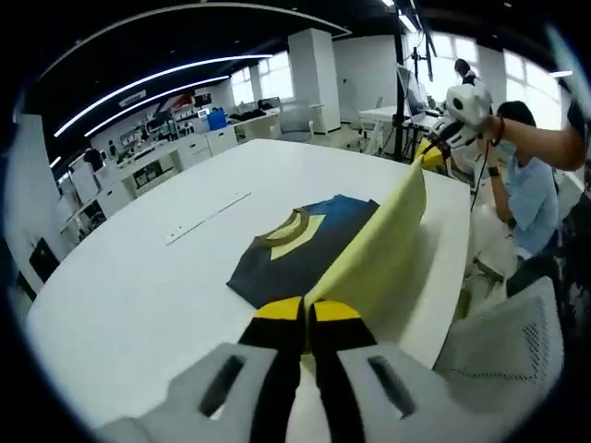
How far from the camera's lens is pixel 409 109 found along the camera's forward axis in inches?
22.44

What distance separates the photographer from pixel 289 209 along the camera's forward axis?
474 millimetres

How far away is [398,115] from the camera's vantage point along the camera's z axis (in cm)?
73.4

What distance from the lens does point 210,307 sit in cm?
27.0

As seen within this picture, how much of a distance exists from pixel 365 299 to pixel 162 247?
0.491 metres

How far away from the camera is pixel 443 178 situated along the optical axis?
1.737 feet

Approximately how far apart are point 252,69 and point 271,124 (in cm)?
438.4

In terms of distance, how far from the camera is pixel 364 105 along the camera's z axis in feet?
14.360

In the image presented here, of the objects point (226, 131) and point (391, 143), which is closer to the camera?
point (226, 131)

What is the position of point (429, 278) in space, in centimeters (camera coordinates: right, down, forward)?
(21.0, 10.3, 26.5)

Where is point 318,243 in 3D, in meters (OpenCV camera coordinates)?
(0.026, 0.050, 0.364)

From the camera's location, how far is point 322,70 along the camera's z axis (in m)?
3.572

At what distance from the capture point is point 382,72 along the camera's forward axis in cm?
354.7

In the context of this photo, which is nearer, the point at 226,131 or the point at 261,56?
the point at 226,131

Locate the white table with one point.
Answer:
[138, 277]

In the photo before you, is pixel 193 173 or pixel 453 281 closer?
pixel 453 281

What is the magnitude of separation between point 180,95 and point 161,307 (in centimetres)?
732.4

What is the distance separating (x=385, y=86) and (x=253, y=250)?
203.01 inches
